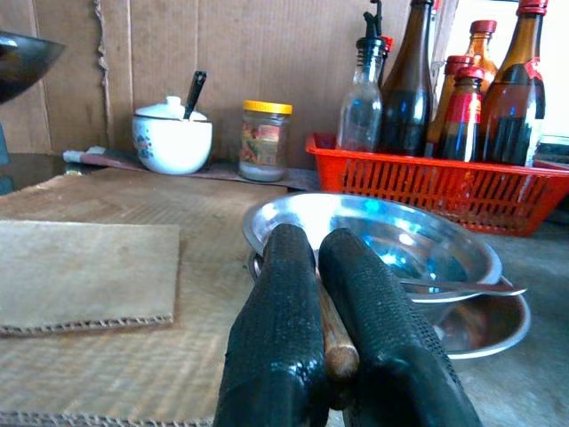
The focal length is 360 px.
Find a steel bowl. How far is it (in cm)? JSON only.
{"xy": [425, 248], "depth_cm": 24.8}
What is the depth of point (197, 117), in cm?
51.7
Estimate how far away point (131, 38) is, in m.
0.575
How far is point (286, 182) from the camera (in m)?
0.541
